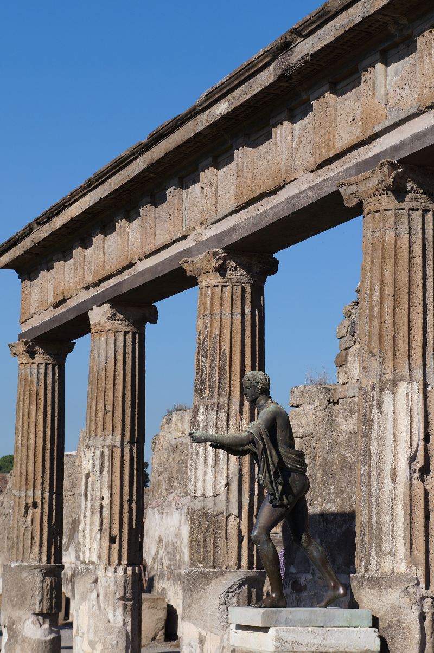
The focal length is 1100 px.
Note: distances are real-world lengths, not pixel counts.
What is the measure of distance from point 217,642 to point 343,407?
5232 mm

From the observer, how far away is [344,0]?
31.1ft

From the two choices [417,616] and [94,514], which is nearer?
[417,616]

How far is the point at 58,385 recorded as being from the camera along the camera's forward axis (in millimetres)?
17234

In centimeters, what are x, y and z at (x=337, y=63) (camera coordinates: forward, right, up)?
(1016, 112, 244)

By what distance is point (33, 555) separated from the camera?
16469mm

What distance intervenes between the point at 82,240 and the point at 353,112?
6388 mm

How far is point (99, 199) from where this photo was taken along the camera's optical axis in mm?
14211

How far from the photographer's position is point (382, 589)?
28.9ft

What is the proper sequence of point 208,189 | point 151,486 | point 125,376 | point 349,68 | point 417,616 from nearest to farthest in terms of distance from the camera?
point 417,616 → point 349,68 → point 208,189 → point 125,376 → point 151,486

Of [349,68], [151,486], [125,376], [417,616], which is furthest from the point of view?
[151,486]

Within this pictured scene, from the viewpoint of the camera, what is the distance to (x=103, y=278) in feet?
48.3

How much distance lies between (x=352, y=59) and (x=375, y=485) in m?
3.87

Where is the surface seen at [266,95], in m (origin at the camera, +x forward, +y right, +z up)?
(10.95, 0.49, 2.31)

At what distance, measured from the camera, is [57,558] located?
54.7ft

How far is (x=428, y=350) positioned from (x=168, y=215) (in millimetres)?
4922

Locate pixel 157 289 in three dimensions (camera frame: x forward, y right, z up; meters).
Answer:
(14.01, -0.76, 0.47)

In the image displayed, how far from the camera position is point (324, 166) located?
34.2 feet

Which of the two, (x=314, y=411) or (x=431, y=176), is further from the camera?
(x=314, y=411)

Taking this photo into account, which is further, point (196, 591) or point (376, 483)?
point (196, 591)

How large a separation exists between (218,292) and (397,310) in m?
3.18

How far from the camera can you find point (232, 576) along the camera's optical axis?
11219 mm

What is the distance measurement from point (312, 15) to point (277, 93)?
114 centimetres
